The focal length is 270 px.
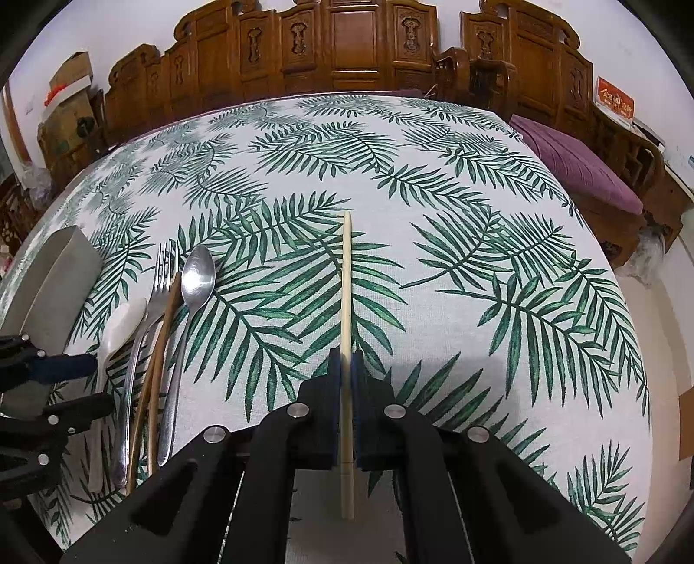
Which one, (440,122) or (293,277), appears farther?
(440,122)

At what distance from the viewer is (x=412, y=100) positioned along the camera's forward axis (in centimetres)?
42.4

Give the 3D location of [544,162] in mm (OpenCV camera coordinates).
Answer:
(519, -342, 491)

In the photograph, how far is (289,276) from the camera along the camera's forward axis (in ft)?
0.553

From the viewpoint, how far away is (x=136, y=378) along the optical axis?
0.128m

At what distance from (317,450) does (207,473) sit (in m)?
0.032

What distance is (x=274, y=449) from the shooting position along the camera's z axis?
0.204 ft

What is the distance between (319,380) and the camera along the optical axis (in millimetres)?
98

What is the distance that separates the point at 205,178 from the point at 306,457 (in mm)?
315

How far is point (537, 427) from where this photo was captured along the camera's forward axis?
0.331 feet

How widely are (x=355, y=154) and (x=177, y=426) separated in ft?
0.956

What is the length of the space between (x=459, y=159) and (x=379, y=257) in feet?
0.621

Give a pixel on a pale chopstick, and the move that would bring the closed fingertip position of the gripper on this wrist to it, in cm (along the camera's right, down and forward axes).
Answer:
(345,304), offset (-0.1, -3.0, 2.1)

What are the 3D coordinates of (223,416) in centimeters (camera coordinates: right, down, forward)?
(-6.3, 6.4, 11.7)

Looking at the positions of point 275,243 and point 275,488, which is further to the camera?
point 275,243

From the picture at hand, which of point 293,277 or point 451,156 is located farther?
point 451,156

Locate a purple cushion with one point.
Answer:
(577, 169)

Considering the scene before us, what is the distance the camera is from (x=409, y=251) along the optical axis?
0.577 ft

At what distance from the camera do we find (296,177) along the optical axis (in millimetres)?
241
